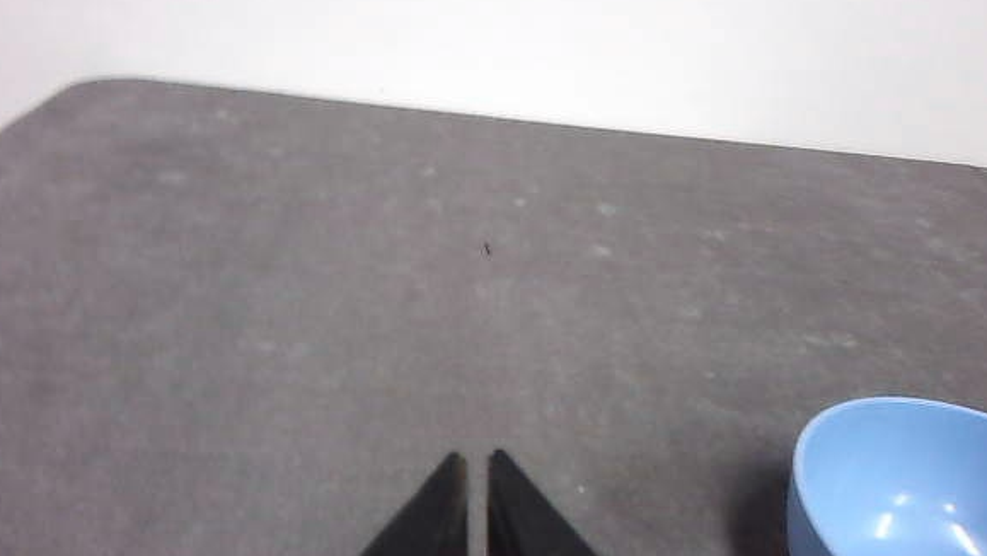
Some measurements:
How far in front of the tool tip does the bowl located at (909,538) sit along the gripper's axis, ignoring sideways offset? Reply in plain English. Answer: The forward offset of the bowl located at (909,538) from the gripper's fingertips along the approach axis is 13.9 cm.
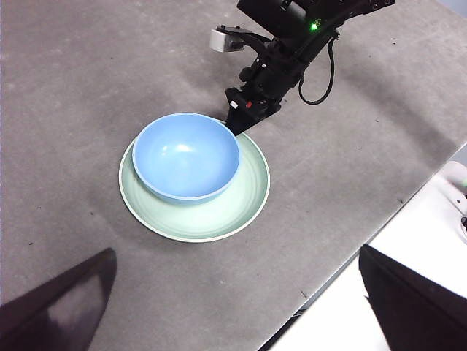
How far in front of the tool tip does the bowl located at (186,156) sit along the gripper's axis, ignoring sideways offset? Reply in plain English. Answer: The forward offset of the bowl located at (186,156) from the gripper's fingertips along the approach axis is 35.8 cm.
